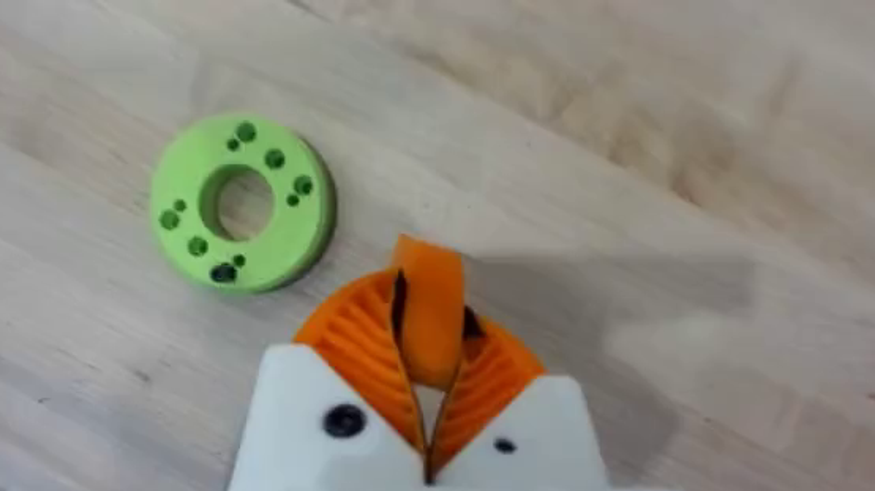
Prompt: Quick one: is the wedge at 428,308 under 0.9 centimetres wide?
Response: no

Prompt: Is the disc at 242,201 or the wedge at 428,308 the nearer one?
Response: the wedge

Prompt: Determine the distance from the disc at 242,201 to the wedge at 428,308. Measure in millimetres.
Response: roughly 161 millimetres

